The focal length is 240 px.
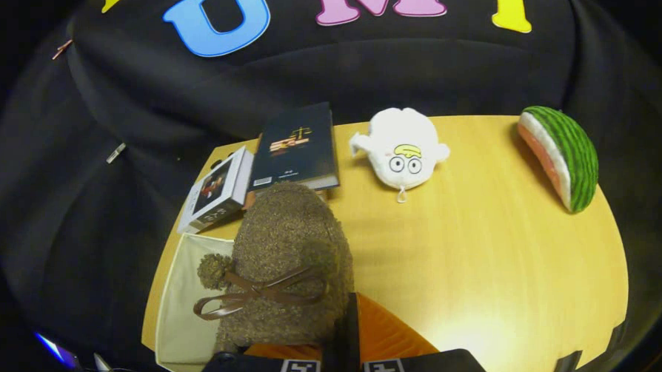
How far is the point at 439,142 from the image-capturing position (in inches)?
21.87

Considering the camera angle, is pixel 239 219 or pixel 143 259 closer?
pixel 239 219

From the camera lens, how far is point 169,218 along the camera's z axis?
889 millimetres

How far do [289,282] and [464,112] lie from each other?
0.848 m

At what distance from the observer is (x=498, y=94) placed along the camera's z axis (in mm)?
639

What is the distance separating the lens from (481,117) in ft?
1.919

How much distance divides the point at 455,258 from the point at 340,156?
389 mm

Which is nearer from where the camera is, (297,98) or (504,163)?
(504,163)

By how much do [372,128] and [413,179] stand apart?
15.6 cm

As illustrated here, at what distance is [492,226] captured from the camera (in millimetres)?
371

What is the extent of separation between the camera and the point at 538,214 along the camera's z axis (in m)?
0.348

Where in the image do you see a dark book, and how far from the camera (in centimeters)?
[296, 146], 49.2 centimeters

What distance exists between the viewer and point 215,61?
60.0cm

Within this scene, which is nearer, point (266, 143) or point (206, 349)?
point (206, 349)

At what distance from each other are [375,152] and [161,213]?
0.941m

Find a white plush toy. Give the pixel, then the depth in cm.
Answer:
[403, 149], 43.6 cm

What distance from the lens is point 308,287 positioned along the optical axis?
113mm

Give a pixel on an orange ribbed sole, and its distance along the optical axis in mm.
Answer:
[390, 334], 87 mm

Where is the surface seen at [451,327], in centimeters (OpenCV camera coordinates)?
(18.3, 24.8, 27.9)

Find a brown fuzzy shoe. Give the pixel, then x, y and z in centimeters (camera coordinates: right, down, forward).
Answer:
(290, 256), at (-2.3, 4.4, 12.7)

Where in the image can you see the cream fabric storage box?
[184, 301]

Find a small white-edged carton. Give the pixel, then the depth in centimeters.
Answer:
(217, 191), 49.8 centimeters

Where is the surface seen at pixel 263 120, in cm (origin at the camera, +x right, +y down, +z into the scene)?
(-23.3, -25.7, 78.6)
